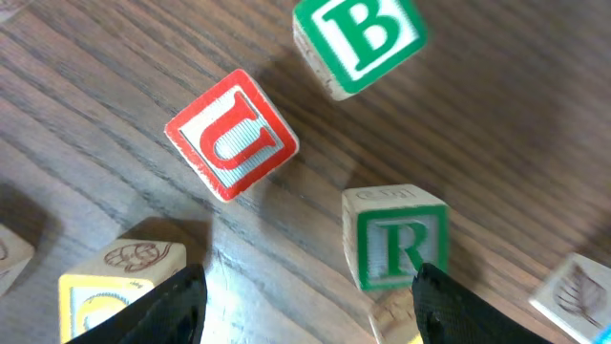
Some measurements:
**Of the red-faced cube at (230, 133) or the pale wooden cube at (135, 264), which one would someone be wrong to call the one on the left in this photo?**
the red-faced cube

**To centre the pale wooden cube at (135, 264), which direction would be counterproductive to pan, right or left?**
right

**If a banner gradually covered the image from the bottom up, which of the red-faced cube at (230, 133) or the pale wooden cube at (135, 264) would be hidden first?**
the pale wooden cube

